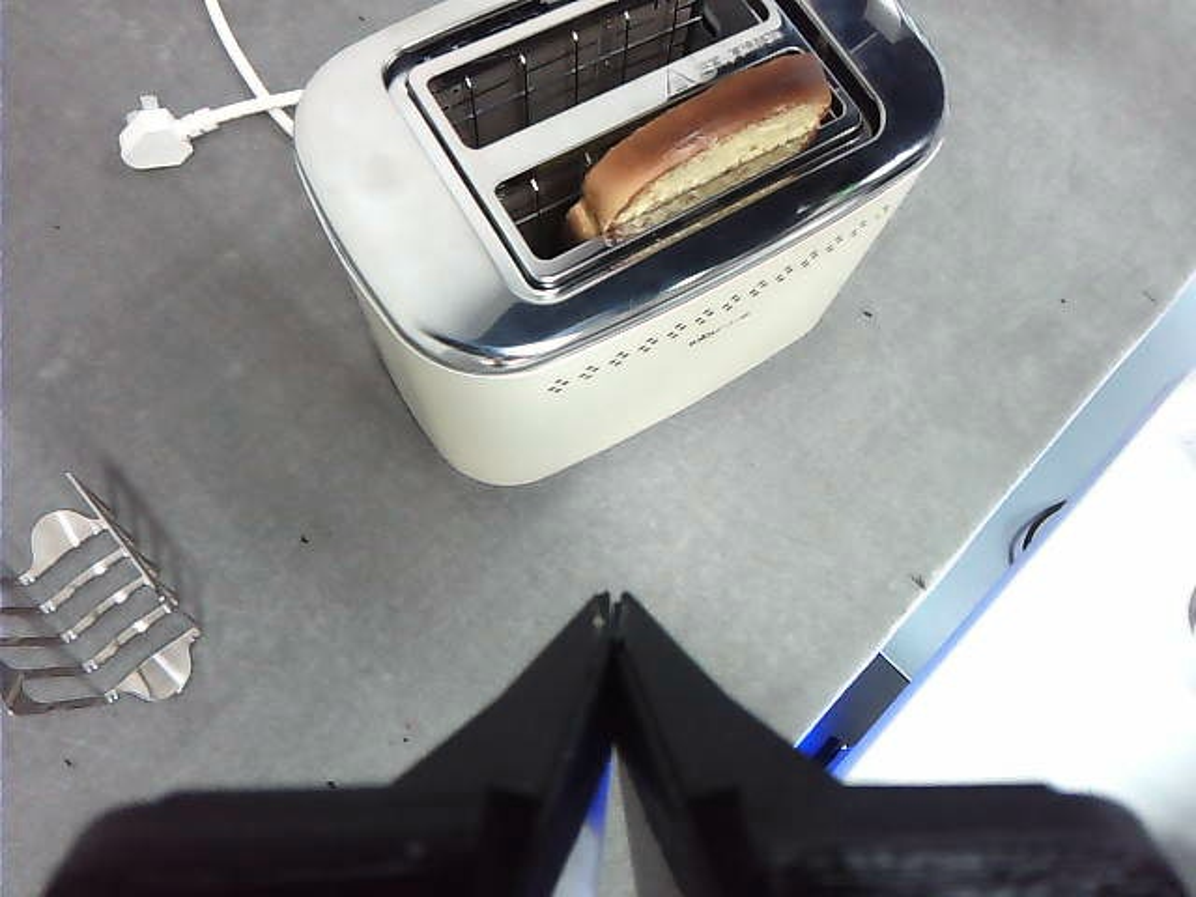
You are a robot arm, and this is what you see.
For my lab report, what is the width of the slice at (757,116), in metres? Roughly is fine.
0.03 metres
